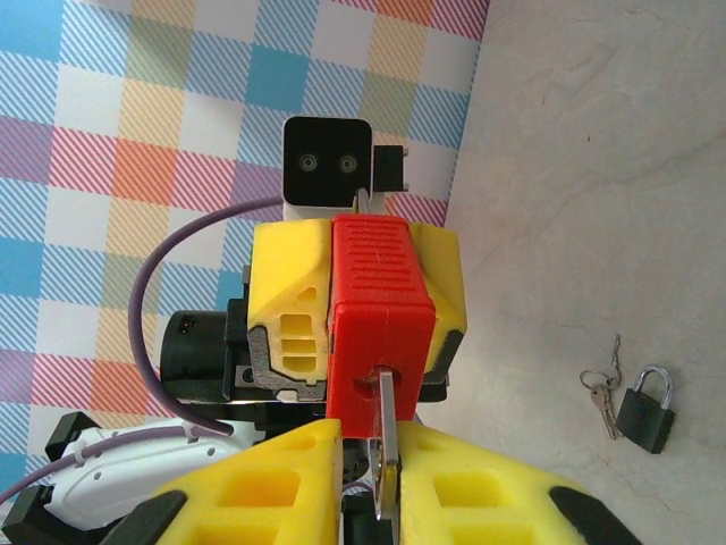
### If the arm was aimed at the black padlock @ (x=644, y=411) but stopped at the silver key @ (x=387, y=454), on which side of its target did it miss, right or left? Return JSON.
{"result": "left"}

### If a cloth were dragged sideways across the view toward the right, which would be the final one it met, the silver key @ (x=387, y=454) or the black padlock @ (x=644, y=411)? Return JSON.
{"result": "the black padlock"}

